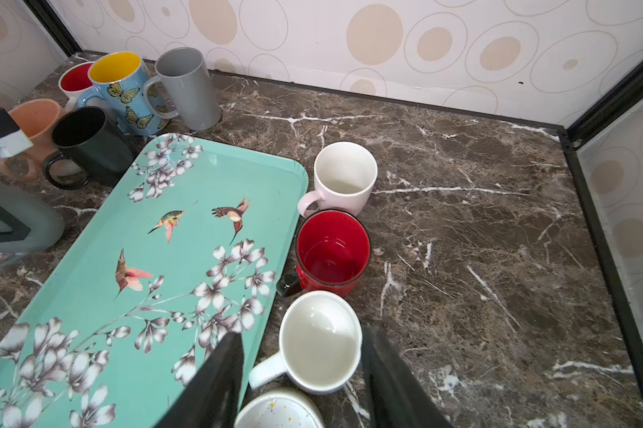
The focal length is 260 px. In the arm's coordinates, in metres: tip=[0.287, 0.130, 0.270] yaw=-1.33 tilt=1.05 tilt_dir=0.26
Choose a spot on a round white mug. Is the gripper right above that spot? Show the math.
Round white mug: pixel (317, 356)
Going straight down, the gripper lands at: (308, 366)
Gap right in the picture: about 0.009 m
Gap up in the picture: about 0.007 m
Picture right, in the arm's axes = (cos(yaw), sin(yaw)) = (cos(-1.33), sin(-1.33)) = (0.238, -0.971)
Picture up, in the arm's axes = (-sin(yaw), cos(yaw)) = (0.971, 0.238)
Move = gap right * picture right + gap up * picture up = 0.009 * (0.238, -0.971) + 0.007 * (0.971, 0.238) = (0.009, -0.007) m
Target = tip + move = (0.287, 0.130) + (0.009, -0.007) = (0.296, 0.123) m
Length of the move = sqrt(0.009^2 + (-0.007)^2) = 0.011 m
Lined up (within 0.02 m)? 0.011 < 0.02, so yes
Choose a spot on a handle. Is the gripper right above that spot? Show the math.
Handle: pixel (270, 367)
Going straight down, the gripper lands at: (308, 366)
Gap right in the picture: about -0.036 m
Gap up in the picture: about -0.001 m
Picture right, in the arm's axes = (cos(yaw), sin(yaw)) = (cos(-1.33), sin(-1.33)) = (0.238, -0.971)
Picture up, in the arm's axes = (-sin(yaw), cos(yaw)) = (0.971, 0.238)
Move = gap right * picture right + gap up * picture up = -0.036 * (0.238, -0.971) + (-0.001) * (0.971, 0.238) = (-0.010, 0.035) m
Target = tip + move = (0.287, 0.130) + (-0.010, 0.035) = (0.277, 0.165) m
Length of the move = sqrt((-0.010)^2 + 0.035^2) = 0.036 m
Lined up (within 0.02 m)? 0.036 >= 0.02, so no
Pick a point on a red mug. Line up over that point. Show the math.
Red mug: pixel (332, 241)
Going straight down, the gripper lands at: (308, 366)
Gap right in the picture: about 0.034 m
Gap up in the picture: about 0.139 m
Picture right, in the arm's axes = (cos(yaw), sin(yaw)) = (cos(-1.33), sin(-1.33)) = (0.238, -0.971)
Picture up, in the arm's axes = (-sin(yaw), cos(yaw)) = (0.971, 0.238)
Move = gap right * picture right + gap up * picture up = 0.034 * (0.238, -0.971) + 0.139 * (0.971, 0.238) = (0.143, 0.000) m
Target = tip + move = (0.287, 0.130) + (0.143, 0.000) = (0.430, 0.130) m
Length of the move = sqrt(0.143^2 + 0.000^2) = 0.143 m
Already lined up (within 0.02 m)? 0.143 >= 0.02, so no
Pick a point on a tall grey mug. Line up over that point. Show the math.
Tall grey mug: pixel (183, 77)
Going straight down, the gripper lands at: (308, 366)
Gap right in the picture: about -0.196 m
Gap up in the picture: about 0.366 m
Picture right, in the arm's axes = (cos(yaw), sin(yaw)) = (cos(-1.33), sin(-1.33)) = (0.238, -0.971)
Picture up, in the arm's axes = (-sin(yaw), cos(yaw)) = (0.971, 0.238)
Move = gap right * picture right + gap up * picture up = -0.196 * (0.238, -0.971) + 0.366 * (0.971, 0.238) = (0.309, 0.277) m
Target = tip + move = (0.287, 0.130) + (0.309, 0.277) = (0.596, 0.407) m
Length of the move = sqrt(0.309^2 + 0.277^2) = 0.415 m
Already lined up (within 0.02 m)? 0.415 >= 0.02, so no
